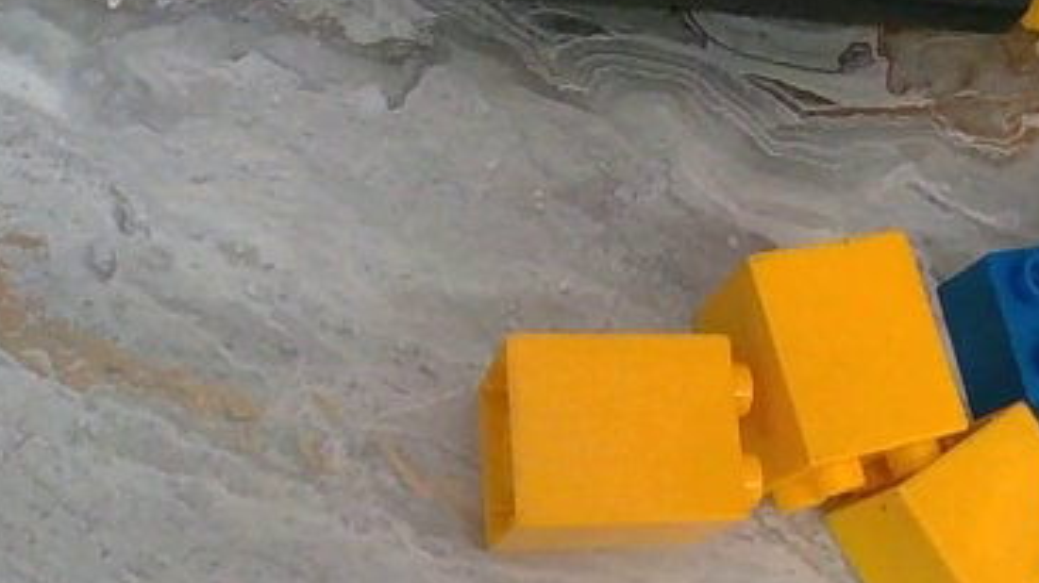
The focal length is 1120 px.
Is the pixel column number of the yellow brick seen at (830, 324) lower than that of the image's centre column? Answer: no
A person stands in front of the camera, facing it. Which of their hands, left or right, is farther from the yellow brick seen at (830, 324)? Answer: right
